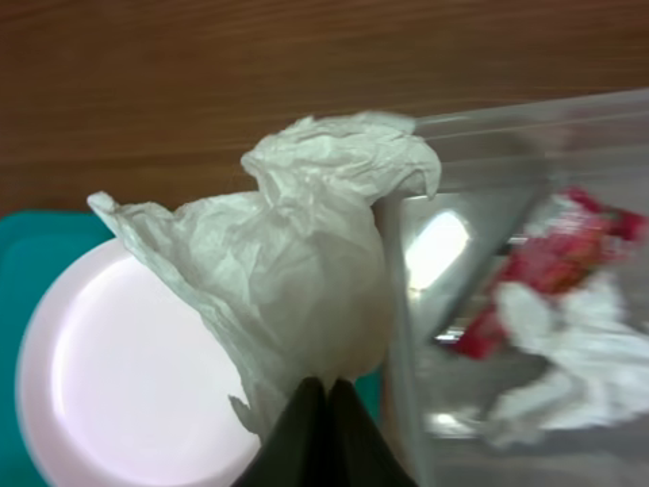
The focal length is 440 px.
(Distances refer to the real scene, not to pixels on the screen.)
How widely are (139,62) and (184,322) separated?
207mm

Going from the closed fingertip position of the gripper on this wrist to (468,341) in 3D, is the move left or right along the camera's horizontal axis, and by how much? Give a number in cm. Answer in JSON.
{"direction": "right", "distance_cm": 8.8}

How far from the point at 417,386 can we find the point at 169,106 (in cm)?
26.9

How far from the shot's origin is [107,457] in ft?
0.939

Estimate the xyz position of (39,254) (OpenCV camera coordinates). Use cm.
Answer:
(-21.1, 0.8, 32.3)

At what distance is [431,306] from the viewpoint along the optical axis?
0.280m

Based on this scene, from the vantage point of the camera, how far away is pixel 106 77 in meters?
0.345

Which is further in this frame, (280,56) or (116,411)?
(280,56)

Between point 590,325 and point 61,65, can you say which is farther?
point 61,65

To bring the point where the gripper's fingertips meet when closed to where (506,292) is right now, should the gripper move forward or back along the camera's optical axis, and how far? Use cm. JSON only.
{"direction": "forward", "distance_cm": 15.8}

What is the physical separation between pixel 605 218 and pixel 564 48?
133mm

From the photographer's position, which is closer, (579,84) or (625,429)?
(625,429)

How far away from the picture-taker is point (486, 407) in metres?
0.264

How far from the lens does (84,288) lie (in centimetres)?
29.5

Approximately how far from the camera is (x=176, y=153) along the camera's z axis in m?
0.327

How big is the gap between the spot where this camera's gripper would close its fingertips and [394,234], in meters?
0.205

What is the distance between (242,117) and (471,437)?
26.6 cm

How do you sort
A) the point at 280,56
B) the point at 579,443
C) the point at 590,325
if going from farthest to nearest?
the point at 280,56 → the point at 579,443 → the point at 590,325

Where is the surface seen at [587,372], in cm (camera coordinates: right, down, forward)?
(14.3, 7.0, 23.7)

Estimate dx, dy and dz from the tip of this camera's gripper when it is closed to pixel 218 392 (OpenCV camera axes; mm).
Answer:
(-70, 64, 193)

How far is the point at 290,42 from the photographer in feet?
1.086

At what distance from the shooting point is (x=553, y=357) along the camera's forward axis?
24.2 centimetres

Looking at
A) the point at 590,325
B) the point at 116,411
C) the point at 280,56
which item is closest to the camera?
the point at 590,325

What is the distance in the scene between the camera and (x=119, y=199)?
0.327 m

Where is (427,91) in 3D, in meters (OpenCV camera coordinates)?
(0.074, -0.109, 0.312)

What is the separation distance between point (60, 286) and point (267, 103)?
0.628 ft

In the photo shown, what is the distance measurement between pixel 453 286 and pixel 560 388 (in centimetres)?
8.2
